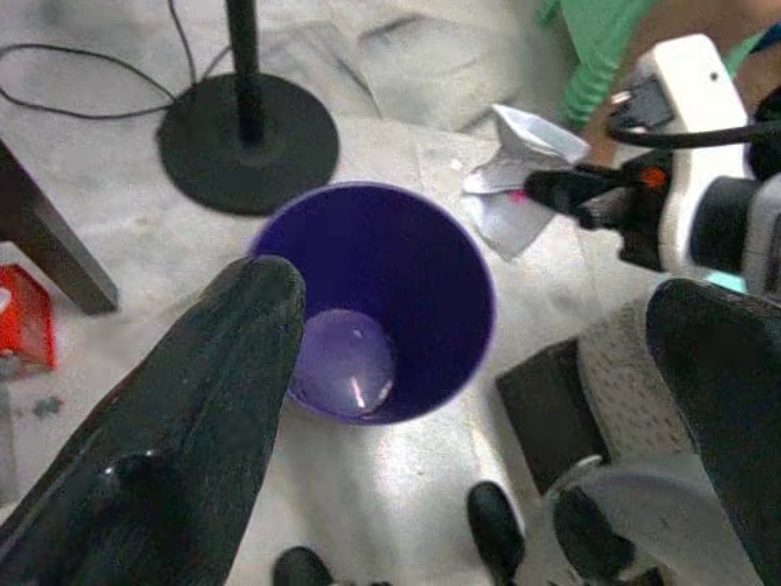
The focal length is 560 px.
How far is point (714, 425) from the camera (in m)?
0.082
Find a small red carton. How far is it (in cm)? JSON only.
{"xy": [25, 305], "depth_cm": 68.5}
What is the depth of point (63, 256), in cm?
62.6
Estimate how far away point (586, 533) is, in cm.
50.2
